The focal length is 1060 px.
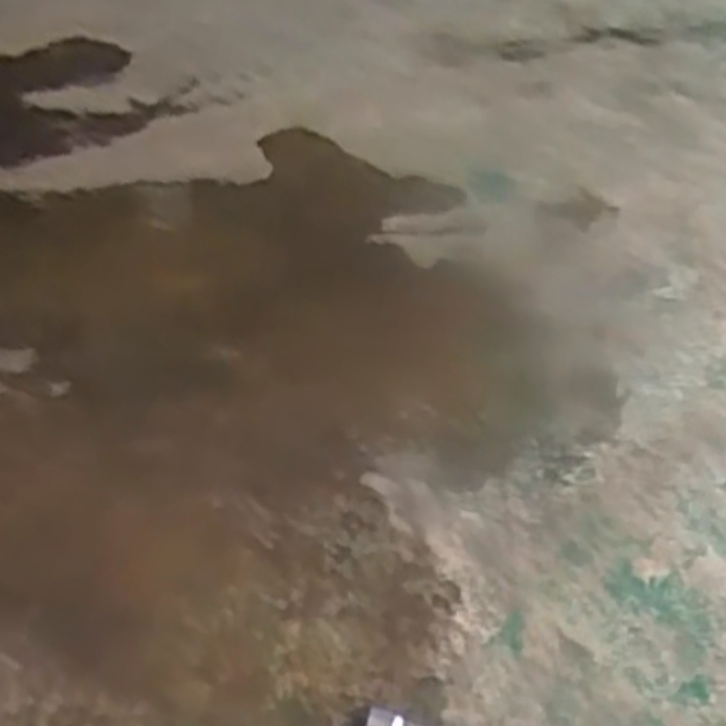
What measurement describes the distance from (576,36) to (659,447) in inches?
41.54

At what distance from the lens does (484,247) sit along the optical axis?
4.004ft

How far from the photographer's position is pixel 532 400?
920 millimetres

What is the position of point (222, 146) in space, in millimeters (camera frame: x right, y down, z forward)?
(-181, -283, 1419)

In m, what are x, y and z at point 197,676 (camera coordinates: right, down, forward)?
(-0.106, 0.202, 0.687)

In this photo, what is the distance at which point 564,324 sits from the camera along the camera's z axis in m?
1.11

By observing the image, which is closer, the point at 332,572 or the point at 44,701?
the point at 44,701

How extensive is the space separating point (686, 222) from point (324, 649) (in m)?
0.67

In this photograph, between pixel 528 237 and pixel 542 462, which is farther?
pixel 528 237

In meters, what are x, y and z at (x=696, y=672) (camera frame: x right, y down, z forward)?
(0.226, 0.211, 0.693)

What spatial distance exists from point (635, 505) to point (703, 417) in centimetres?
14.4

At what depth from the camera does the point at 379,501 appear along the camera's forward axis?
81.6 centimetres

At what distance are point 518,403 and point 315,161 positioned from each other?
0.53 metres

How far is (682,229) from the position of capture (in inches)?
44.61

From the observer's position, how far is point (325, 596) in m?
0.74

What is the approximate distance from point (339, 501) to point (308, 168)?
0.61 metres

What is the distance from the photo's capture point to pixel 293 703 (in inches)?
26.12

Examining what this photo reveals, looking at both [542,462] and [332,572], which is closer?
[332,572]

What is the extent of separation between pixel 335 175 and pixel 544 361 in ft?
1.38

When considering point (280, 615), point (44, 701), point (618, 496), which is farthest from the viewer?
point (618, 496)

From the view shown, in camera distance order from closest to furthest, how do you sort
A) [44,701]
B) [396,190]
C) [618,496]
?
[44,701], [618,496], [396,190]

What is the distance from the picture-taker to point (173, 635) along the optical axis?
729mm

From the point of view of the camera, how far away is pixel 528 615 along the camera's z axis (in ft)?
2.43
